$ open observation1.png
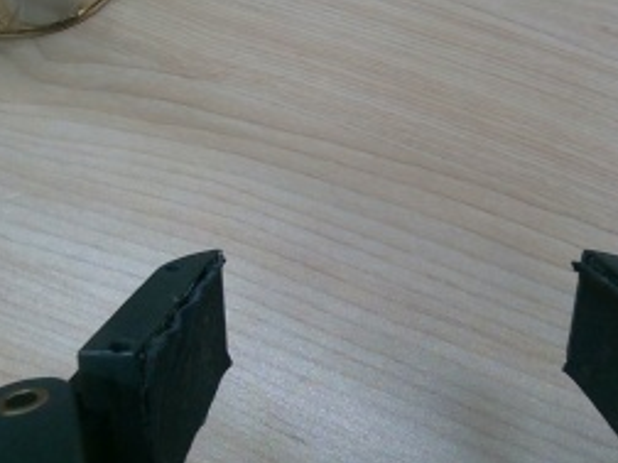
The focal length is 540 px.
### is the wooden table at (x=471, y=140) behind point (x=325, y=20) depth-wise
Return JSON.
{"answer": false}

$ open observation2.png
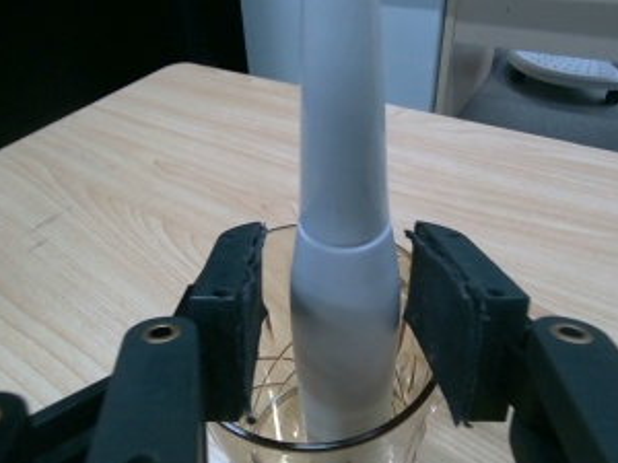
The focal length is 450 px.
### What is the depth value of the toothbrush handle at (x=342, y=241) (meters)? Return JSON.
{"answer_m": 0.087}

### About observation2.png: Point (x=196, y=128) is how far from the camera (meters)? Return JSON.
{"answer_m": 0.427}

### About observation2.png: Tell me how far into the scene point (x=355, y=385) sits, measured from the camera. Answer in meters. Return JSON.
{"answer_m": 0.104}

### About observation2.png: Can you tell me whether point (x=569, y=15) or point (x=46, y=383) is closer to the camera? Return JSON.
{"answer": "point (x=46, y=383)"}

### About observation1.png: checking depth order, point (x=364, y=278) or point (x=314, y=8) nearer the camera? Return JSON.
{"answer": "point (x=364, y=278)"}

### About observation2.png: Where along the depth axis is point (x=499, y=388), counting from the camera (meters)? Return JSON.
{"answer_m": 0.076}

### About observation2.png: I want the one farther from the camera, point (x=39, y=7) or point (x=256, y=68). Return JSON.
{"answer": "point (x=256, y=68)"}

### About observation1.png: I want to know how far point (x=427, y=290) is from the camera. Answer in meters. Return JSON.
{"answer_m": 0.149}

